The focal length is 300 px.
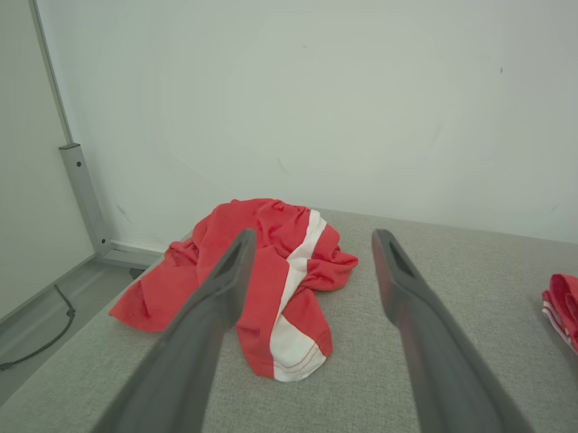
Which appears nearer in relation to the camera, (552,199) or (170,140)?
(552,199)

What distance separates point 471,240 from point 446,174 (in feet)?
0.65

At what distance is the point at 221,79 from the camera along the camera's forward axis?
583mm

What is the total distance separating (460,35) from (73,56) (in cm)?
76.7

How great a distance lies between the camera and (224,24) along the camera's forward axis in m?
0.54

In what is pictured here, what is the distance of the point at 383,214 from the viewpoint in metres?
0.62

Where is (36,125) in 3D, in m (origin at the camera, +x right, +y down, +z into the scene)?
(-0.512, -0.185, 0.609)

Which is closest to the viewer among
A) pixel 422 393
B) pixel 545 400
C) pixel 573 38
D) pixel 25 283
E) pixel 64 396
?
pixel 422 393

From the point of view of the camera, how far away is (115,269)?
0.84m

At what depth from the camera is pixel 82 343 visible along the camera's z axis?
276 millimetres

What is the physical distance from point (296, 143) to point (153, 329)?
1.441 feet

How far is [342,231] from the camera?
40.6 centimetres

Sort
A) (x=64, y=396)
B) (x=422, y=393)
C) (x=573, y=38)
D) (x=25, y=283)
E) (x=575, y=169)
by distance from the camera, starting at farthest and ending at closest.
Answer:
1. (x=25, y=283)
2. (x=575, y=169)
3. (x=573, y=38)
4. (x=64, y=396)
5. (x=422, y=393)

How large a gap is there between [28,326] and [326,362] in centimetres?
77.3

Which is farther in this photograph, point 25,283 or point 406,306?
point 25,283

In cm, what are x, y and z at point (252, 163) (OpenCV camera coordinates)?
(-7.8, -11.4, 64.6)

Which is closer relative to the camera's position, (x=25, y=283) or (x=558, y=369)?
(x=558, y=369)

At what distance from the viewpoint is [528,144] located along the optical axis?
490mm

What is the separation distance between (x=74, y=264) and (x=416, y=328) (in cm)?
88.5

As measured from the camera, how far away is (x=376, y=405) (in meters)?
0.20

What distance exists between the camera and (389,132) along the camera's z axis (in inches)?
21.43

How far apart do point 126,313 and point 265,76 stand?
46.6cm

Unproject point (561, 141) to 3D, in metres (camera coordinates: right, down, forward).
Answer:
(0.481, -0.133, 0.474)
